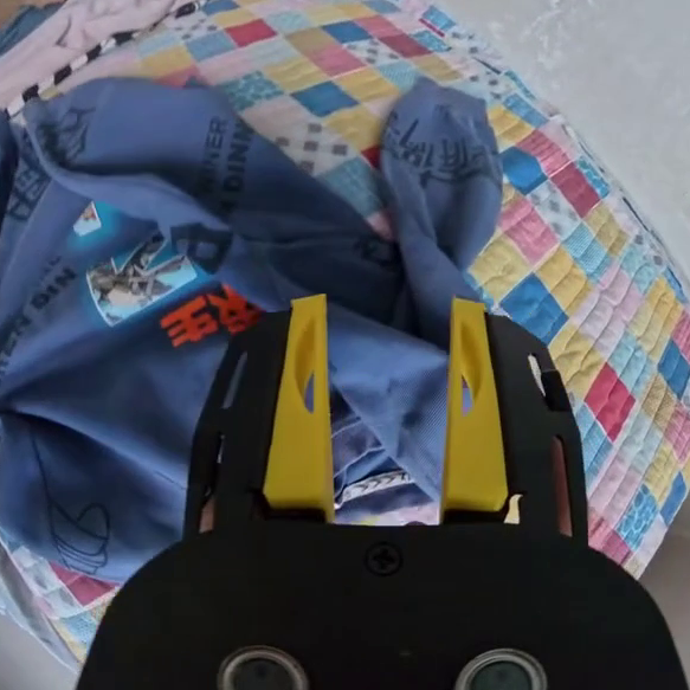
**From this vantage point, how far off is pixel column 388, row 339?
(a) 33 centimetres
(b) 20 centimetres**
b

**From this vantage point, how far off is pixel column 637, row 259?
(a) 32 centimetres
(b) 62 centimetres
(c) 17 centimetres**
a

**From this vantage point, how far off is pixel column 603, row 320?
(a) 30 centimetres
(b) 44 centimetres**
a

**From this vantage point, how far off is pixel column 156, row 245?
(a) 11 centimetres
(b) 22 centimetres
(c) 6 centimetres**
b

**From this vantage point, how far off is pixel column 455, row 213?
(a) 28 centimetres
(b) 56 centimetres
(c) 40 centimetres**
a

